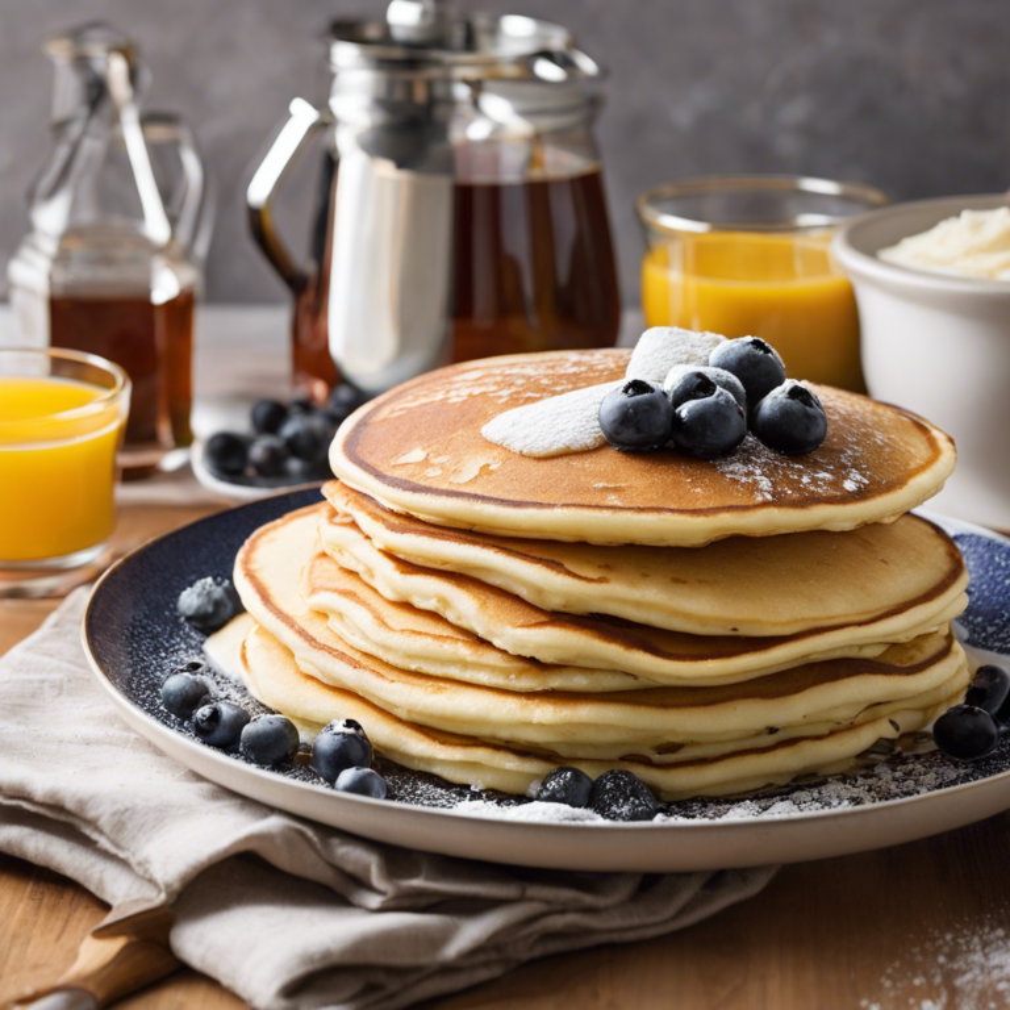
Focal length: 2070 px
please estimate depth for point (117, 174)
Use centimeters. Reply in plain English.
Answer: Point (117, 174) is at a depth of 64.6 centimetres.
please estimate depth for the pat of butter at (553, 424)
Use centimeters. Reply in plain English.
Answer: The pat of butter at (553, 424) is at a depth of 45.2 centimetres.
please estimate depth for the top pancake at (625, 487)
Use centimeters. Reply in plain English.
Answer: The top pancake at (625, 487) is at a depth of 43.4 centimetres.
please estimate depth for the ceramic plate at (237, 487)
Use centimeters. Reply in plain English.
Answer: The ceramic plate at (237, 487) is at a depth of 61.6 centimetres.
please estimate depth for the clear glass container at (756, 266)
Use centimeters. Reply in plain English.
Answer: The clear glass container at (756, 266) is at a depth of 64.3 centimetres.
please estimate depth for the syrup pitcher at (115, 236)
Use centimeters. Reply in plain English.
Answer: The syrup pitcher at (115, 236) is at a depth of 64.8 centimetres.
